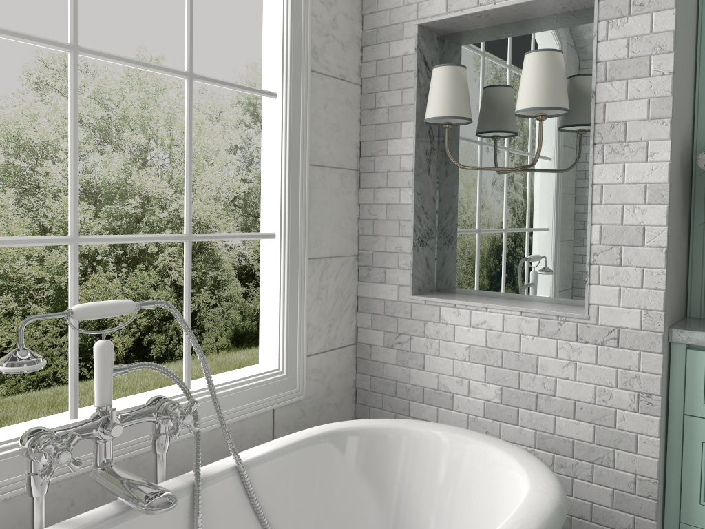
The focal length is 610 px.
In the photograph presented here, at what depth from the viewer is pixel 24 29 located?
6.38m

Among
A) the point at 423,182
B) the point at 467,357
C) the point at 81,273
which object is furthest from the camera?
the point at 81,273

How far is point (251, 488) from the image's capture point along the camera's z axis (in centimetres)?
177

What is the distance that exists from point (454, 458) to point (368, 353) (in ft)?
2.30

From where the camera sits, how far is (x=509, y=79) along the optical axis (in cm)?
240

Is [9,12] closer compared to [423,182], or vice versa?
[423,182]

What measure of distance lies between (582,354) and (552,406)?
0.73 feet

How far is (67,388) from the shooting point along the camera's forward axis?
22.6 ft

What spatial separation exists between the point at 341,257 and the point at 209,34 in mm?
6658

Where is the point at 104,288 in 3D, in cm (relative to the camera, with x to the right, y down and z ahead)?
(-292, 59, 720)

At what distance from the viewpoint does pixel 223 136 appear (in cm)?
852

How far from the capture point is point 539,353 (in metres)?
2.16

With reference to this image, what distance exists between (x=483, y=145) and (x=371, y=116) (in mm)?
486

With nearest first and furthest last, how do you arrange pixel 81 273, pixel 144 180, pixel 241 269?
pixel 81 273, pixel 144 180, pixel 241 269

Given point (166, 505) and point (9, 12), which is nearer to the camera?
point (166, 505)

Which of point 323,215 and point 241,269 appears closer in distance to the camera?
point 323,215

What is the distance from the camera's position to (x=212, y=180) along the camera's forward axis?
27.6 ft

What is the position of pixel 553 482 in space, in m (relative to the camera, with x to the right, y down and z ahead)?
(0.56, 0.68, 1.69)

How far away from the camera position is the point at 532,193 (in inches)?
92.5

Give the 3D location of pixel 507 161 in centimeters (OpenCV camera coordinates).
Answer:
(61, -31, 241)

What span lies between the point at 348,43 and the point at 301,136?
502mm

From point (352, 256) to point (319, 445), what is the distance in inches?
33.8

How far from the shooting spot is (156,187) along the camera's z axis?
770 centimetres
